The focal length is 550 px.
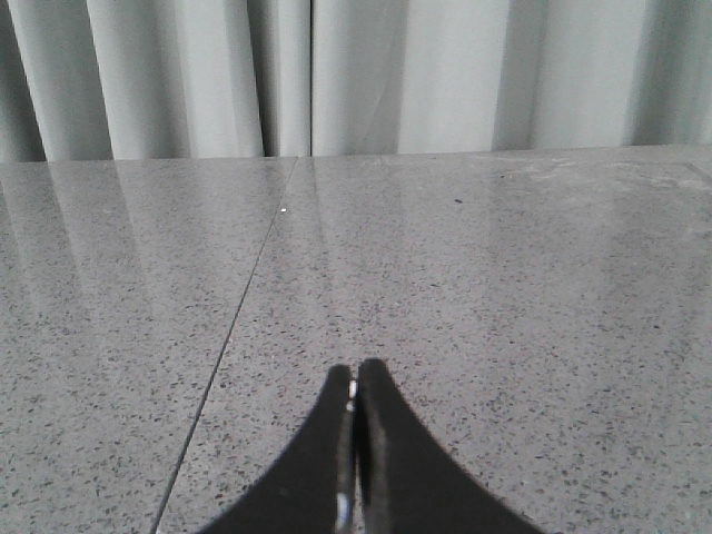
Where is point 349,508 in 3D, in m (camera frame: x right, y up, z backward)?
(0.000, -0.032, -0.069)

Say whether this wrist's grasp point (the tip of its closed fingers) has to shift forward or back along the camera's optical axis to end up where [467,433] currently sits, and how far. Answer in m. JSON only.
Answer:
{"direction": "forward", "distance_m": 0.112}

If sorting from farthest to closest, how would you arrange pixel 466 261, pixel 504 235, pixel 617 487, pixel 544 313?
pixel 504 235 > pixel 466 261 > pixel 544 313 > pixel 617 487

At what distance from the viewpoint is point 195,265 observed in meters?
0.390

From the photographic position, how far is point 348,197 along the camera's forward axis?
52.4cm

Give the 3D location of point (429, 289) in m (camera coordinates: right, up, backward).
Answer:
(0.049, -0.023, -0.346)

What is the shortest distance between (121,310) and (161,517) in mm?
165

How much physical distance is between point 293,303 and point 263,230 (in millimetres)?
129

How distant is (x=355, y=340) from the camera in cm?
29.5

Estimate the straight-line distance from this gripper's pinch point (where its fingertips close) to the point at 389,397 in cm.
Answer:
2.2

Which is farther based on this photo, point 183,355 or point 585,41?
point 585,41

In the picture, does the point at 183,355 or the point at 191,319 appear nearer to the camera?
the point at 183,355

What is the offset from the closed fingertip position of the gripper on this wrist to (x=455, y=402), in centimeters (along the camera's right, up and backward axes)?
(4.3, -3.5, -13.0)

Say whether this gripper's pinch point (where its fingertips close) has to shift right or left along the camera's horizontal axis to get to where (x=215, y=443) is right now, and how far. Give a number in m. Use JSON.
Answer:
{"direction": "left", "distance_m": 0.060}

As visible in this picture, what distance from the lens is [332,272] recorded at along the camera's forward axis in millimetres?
373

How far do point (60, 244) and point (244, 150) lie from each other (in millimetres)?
298

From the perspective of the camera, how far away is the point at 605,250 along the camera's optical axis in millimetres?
394

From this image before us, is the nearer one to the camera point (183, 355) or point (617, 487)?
point (617, 487)

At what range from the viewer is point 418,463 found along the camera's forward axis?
7.6 cm

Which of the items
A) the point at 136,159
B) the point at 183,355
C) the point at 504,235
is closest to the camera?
the point at 183,355

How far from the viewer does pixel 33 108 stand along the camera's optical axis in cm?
69.8

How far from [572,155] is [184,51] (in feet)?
1.544

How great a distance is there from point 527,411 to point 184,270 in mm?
246

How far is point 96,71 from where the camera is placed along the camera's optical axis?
691 millimetres

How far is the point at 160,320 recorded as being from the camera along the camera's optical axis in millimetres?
319

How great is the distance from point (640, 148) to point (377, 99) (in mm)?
323

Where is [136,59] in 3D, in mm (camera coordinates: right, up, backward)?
(-257, 232, -658)
